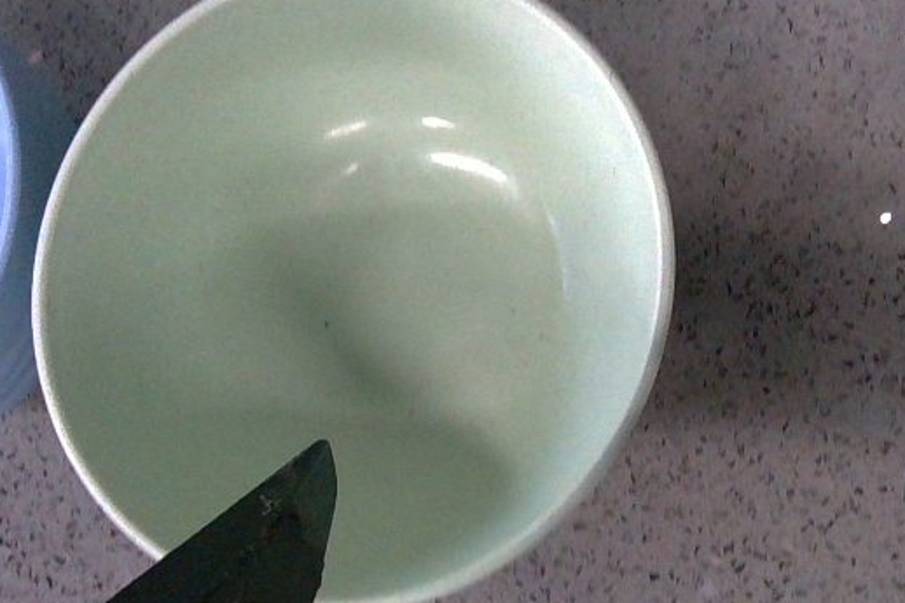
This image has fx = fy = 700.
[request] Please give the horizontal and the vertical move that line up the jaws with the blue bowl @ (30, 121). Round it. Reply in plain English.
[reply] Go 12 centimeters left and 3 centimeters up.
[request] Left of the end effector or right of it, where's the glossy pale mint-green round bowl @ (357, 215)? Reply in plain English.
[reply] From what I can see, left.
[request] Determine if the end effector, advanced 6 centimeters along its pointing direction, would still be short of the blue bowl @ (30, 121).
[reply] yep
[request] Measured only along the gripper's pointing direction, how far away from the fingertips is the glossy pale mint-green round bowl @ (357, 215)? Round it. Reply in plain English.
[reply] Approximately 10 centimeters.
